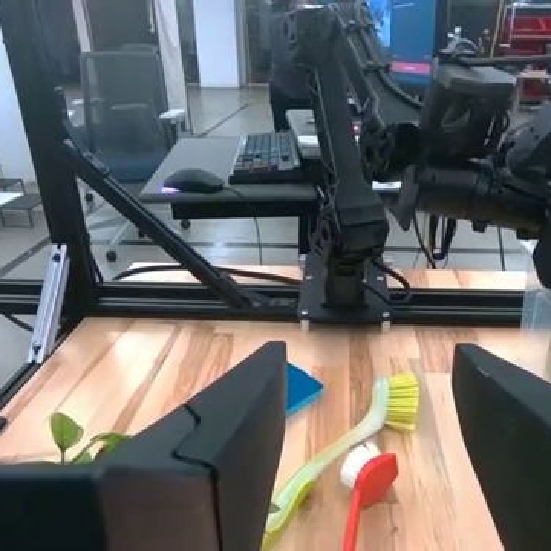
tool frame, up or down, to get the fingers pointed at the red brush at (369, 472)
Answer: down
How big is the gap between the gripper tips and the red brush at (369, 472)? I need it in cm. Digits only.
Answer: 33.7
